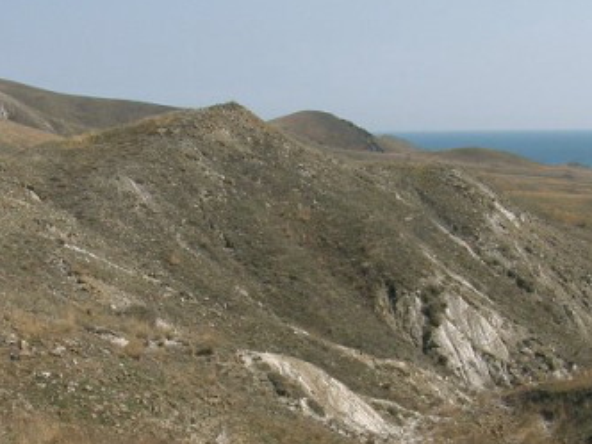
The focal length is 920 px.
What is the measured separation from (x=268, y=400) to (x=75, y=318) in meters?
4.77

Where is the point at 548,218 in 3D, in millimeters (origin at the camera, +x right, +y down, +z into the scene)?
(14407, -68, 54283)

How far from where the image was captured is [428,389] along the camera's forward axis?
27.2 metres

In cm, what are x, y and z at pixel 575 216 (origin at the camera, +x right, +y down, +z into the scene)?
(1861, -19, 6353)

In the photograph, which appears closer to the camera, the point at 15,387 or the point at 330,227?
the point at 15,387

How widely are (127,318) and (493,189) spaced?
27187mm

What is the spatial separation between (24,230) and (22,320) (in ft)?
28.3

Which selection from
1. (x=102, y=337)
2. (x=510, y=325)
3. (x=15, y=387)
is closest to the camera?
(x=15, y=387)

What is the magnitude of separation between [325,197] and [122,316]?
1491cm

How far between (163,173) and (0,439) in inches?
918

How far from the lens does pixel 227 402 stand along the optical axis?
18.8m

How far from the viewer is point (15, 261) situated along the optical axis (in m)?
24.2

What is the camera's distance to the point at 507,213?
139 feet

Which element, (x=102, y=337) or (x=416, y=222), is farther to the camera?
(x=416, y=222)

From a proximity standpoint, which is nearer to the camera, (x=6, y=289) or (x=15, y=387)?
(x=15, y=387)

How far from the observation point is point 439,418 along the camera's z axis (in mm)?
25322

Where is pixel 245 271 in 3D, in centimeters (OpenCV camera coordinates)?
(-173, 170, 3076)

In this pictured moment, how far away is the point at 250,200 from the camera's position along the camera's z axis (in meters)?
35.2

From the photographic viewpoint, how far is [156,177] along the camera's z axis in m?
34.6

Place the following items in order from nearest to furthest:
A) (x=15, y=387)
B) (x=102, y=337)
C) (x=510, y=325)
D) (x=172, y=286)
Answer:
(x=15, y=387), (x=102, y=337), (x=172, y=286), (x=510, y=325)

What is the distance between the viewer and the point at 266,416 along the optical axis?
1930cm

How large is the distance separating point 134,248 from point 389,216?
453 inches

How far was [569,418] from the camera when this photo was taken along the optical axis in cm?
2608
